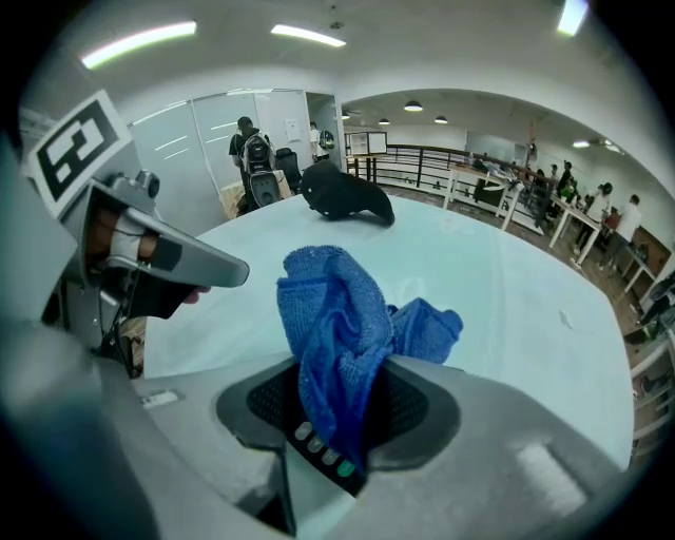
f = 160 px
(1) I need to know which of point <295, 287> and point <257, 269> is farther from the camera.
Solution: Point <257, 269>.
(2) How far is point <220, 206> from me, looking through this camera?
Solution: 2.346 m.
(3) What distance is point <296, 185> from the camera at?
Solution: 2.688 m.
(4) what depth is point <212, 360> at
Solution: 0.156 m.
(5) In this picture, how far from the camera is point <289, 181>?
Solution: 2.742 m.
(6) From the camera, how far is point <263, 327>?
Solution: 0.193 m.
